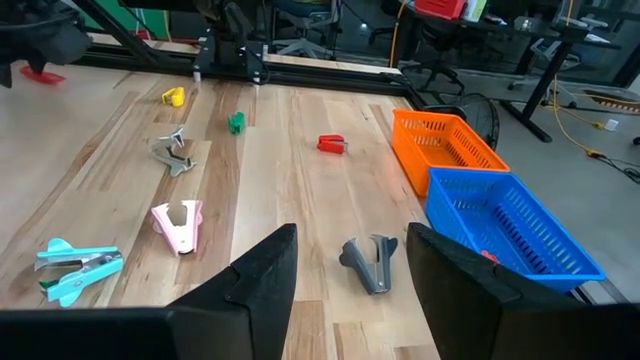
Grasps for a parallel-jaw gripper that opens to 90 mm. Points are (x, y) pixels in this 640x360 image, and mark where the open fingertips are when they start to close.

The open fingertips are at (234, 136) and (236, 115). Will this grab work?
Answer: Yes

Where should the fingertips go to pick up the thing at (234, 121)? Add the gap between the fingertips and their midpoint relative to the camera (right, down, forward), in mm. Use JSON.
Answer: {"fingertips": [[222, 125], [250, 126]], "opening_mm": 41, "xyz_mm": [-135, -83, 485]}

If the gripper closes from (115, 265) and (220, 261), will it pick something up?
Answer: No

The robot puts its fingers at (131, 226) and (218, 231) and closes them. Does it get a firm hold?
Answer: Yes

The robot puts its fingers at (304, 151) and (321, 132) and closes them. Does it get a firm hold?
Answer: No

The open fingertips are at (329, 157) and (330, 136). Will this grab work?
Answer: Yes

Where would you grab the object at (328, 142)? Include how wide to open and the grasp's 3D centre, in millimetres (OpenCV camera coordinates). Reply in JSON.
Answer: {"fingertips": [[309, 138], [355, 155]], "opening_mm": 75, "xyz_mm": [7, -50, 480]}

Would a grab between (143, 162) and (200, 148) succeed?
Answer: Yes

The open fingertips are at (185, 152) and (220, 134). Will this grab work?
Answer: No

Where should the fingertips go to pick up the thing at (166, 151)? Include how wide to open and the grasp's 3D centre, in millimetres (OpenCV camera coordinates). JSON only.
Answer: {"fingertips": [[157, 170], [185, 140]], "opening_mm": 68, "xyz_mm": [-185, -32, 387]}

